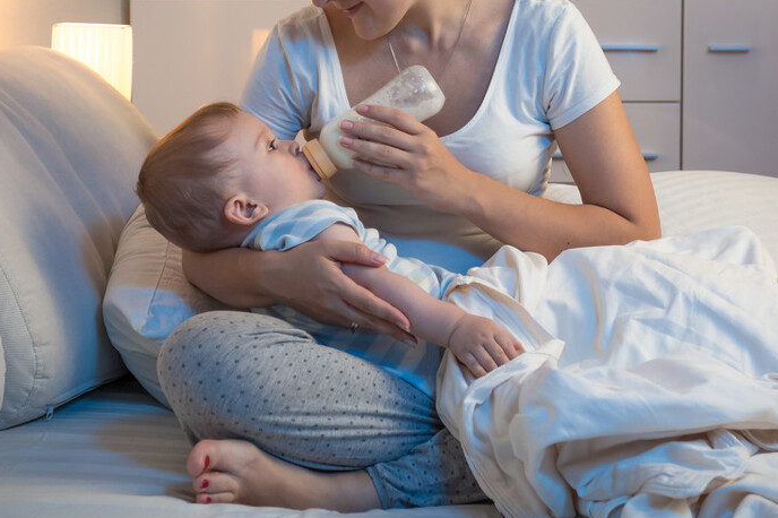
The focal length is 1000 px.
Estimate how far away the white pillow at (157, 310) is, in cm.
125.7
